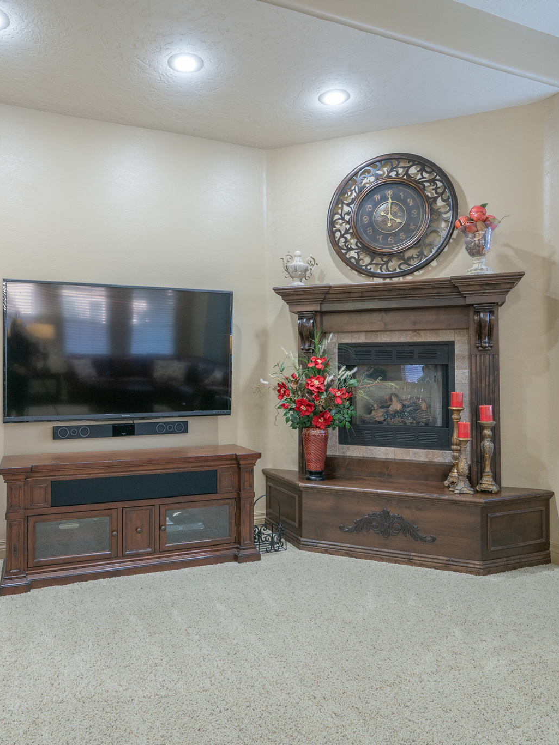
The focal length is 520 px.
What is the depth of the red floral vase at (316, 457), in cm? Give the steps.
Edge pixels: (315, 427), (315, 480)
Physical span ≈ 35.6 cm
Span in pixels = 480 - 427 = 53 px
Depth = focal length * physical span / span in pixels = 520 * 35.6 / 53 = 349.3 cm
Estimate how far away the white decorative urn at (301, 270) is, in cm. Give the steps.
Edge pixels: (298, 250), (298, 285)
Physical span ≈ 24.5 cm
Span in pixels = 285 - 250 = 35 px
Depth = focal length * physical span / span in pixels = 520 * 24.5 / 35 = 364.0 cm
